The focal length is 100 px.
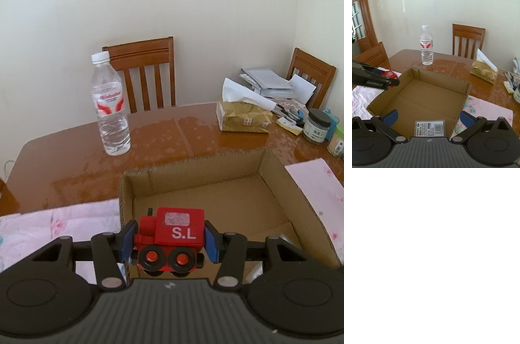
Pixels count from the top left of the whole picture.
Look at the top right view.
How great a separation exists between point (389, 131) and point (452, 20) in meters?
1.254

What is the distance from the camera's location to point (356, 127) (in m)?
0.059

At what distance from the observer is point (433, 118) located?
28.3 cm

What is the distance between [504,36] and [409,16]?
4.265ft

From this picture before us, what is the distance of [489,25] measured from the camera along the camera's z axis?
0.816 metres

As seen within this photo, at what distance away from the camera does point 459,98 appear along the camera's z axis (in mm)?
339

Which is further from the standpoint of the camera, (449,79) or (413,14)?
(413,14)

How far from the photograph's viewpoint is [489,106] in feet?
1.028

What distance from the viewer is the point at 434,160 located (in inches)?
1.45

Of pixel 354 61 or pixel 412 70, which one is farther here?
pixel 412 70

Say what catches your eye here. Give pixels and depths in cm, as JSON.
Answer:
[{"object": "flat white case", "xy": [429, 128], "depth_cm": 24.4}]

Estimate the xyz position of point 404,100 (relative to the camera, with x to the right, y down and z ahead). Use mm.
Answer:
(-116, 60, 335)

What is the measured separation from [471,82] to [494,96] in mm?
125

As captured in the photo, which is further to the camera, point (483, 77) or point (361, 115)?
point (483, 77)

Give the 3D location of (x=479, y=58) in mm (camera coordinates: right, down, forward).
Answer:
(206, -121, 410)

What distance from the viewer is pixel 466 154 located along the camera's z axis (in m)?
0.040

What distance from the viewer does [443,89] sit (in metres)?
0.371

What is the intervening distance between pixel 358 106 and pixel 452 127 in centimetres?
40.8
